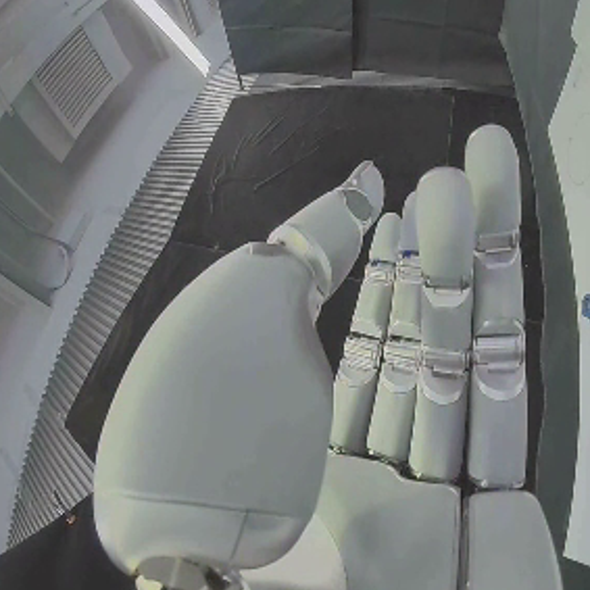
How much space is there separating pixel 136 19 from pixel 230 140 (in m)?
1.519

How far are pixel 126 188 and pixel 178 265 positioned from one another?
694 millimetres

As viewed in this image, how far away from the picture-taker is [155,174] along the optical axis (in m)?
1.318

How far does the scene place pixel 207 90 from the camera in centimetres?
153.8

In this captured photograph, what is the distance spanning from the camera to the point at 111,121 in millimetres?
1557

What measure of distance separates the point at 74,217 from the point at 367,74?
5.490 ft

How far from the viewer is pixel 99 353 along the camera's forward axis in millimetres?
899

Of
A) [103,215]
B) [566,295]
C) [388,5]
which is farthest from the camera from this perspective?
[103,215]

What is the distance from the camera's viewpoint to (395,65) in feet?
3.320

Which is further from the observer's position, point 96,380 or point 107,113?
point 107,113

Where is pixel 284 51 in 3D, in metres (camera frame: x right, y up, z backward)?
(-0.058, 0.888, -1.108)

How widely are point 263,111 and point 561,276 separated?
1291 millimetres

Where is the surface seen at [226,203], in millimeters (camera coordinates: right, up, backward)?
(-264, 280, -1045)

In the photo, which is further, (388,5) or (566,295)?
(388,5)

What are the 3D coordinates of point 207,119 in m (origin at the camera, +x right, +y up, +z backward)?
(-0.475, 0.746, -1.368)

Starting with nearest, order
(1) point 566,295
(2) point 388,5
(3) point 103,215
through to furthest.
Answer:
(1) point 566,295 → (2) point 388,5 → (3) point 103,215

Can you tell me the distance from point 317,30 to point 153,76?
4.846 ft

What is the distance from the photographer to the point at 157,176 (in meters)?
1.300

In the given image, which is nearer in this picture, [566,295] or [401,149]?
[566,295]

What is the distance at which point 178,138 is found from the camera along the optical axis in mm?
1395

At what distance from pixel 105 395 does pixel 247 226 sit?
682mm

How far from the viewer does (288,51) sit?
1102mm

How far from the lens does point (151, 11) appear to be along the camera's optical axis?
44.08 inches
